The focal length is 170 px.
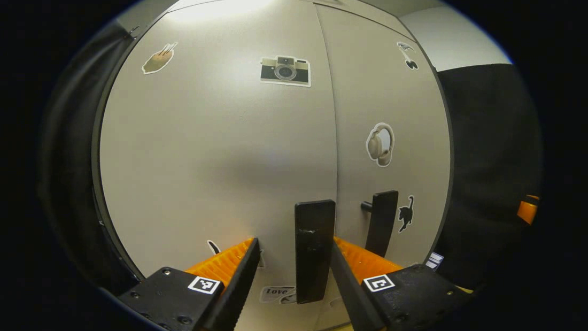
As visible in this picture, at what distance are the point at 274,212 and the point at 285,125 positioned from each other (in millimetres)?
84

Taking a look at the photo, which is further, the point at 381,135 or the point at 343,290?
the point at 381,135

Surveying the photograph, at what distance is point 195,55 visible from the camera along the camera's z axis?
0.386 ft

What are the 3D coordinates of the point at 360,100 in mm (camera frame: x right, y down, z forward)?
(69, -76, 158)

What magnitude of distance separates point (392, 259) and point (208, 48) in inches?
14.88

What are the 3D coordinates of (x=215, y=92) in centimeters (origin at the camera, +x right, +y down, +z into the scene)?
(-6.9, -7.3, 12.6)

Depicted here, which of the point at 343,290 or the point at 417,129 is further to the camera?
the point at 417,129

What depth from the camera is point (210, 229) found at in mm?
129

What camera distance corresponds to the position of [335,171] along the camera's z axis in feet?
0.500

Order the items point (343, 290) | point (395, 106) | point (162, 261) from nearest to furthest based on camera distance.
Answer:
point (343, 290), point (162, 261), point (395, 106)

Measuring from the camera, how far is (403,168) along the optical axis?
0.570 feet

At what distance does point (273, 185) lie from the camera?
0.460 feet

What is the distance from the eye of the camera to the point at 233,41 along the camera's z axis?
4.95 inches

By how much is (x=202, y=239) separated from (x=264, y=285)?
9.0cm

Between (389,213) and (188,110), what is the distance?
0.208 meters

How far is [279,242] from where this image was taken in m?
0.143

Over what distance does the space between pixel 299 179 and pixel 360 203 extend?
2.82 inches

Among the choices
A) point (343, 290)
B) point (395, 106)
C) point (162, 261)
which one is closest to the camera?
point (343, 290)

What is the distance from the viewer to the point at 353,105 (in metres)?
0.156

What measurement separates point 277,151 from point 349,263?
4.44 inches

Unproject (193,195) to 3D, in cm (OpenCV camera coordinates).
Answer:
(-8.5, 2.9, 12.5)

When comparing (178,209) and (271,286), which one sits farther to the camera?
(271,286)

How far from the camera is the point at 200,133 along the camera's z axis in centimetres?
12.5
